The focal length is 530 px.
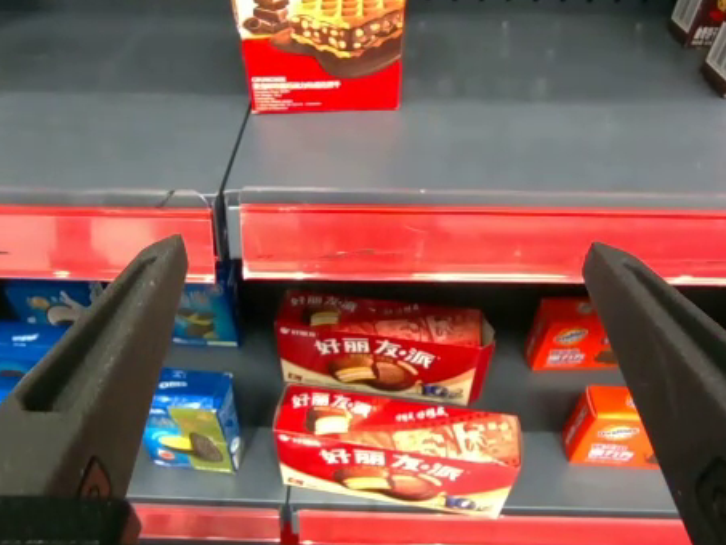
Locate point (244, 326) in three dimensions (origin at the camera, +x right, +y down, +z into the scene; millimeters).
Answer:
(-164, 74, 710)

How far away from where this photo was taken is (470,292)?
2.408ft

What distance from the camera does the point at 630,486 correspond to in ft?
1.869

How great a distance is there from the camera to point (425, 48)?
40.7 cm

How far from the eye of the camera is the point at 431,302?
68.7 cm

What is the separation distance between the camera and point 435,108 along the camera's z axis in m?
0.340

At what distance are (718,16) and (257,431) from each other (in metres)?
0.586

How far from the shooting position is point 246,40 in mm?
303

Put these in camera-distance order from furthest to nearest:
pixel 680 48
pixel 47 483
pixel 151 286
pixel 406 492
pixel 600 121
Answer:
pixel 406 492, pixel 680 48, pixel 600 121, pixel 151 286, pixel 47 483

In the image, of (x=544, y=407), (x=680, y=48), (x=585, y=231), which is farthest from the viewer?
(x=544, y=407)

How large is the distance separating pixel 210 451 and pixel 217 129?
0.365 meters

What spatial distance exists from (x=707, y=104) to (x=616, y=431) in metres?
0.342

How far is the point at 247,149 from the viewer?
30.6 cm

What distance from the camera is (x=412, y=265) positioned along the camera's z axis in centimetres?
28.5

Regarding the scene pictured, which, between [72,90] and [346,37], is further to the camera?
[72,90]

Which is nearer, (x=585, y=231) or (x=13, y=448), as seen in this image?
(x=13, y=448)

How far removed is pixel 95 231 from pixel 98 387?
0.230m

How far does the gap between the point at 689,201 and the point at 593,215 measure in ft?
0.165

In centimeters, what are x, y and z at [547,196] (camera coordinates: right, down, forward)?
(9.6, -4.0, 27.6)

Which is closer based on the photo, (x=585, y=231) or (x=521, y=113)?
(x=585, y=231)

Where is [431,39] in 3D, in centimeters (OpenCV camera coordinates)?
(5.5, -18.9, 42.2)

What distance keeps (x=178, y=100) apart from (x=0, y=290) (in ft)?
1.650

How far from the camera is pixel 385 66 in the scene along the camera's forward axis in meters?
0.317
